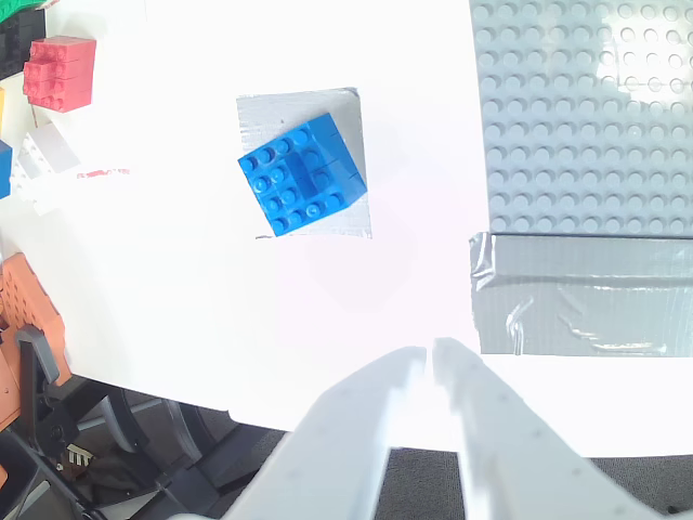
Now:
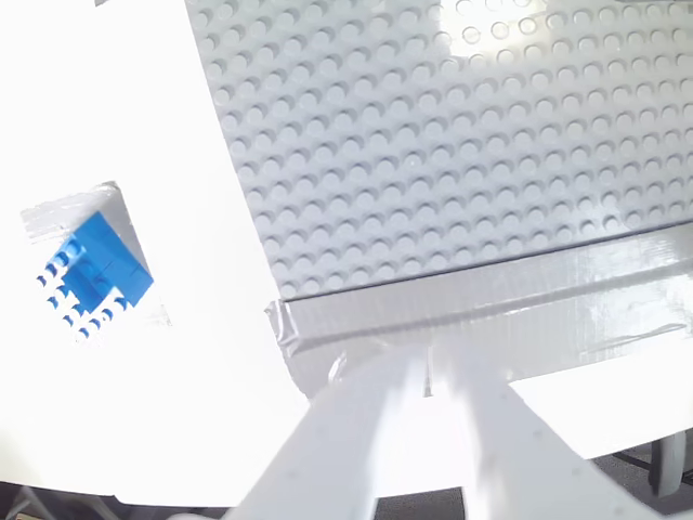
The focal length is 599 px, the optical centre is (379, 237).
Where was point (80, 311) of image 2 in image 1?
[296, 195]
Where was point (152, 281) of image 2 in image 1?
[366, 190]
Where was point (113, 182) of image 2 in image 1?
[354, 89]
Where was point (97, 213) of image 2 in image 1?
[327, 115]
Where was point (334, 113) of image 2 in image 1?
[576, 74]
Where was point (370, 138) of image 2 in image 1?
[603, 103]
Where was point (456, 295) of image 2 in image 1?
[640, 261]
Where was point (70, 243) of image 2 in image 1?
[301, 130]
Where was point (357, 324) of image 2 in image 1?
[551, 270]
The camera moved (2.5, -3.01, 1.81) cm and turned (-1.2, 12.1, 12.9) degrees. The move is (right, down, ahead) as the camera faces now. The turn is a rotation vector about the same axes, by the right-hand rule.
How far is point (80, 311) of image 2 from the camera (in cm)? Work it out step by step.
Same point in image 1: (296, 195)
Lens distortion: too large to triangulate
Depth ≈ 16.9 cm
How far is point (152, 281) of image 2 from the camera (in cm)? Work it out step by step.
Same point in image 1: (366, 190)
Lens distortion: too large to triangulate
Depth ≈ 19.1 cm
